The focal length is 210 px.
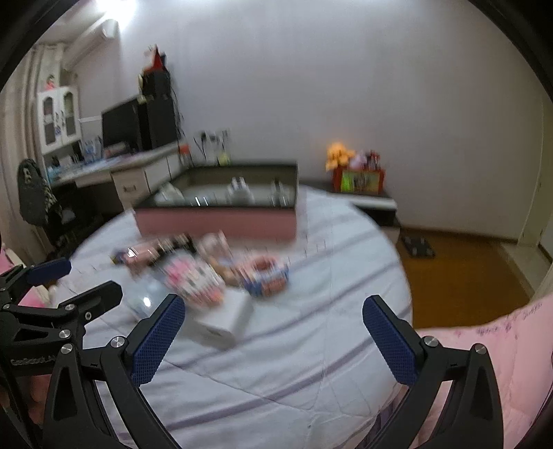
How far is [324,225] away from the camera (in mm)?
324

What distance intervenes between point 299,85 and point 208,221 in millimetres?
1268

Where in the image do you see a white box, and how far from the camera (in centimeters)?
(225, 318), 16.8 centimeters

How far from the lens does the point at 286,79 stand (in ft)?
3.58

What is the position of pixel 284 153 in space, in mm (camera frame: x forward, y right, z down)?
(1372, 84, -565)

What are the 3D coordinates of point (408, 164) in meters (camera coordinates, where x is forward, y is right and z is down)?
(1.253, 0.988, -0.526)

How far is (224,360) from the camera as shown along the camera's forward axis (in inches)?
5.91

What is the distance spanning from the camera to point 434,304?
926 millimetres

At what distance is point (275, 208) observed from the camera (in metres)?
0.27

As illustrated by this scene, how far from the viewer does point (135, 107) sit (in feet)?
3.14

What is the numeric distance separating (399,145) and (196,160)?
147.4 centimetres

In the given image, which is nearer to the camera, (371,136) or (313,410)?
(313,410)

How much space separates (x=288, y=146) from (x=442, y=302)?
4.658ft

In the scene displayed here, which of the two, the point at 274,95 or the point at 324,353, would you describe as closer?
the point at 324,353

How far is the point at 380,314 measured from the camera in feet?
0.28

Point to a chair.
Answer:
(34,193)

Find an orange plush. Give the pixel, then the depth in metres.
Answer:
(339, 155), 1.172 metres

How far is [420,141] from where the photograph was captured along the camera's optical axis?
1140 mm

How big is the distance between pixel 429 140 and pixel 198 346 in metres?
1.73

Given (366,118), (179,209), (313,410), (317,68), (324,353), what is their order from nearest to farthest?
(313,410), (324,353), (179,209), (317,68), (366,118)
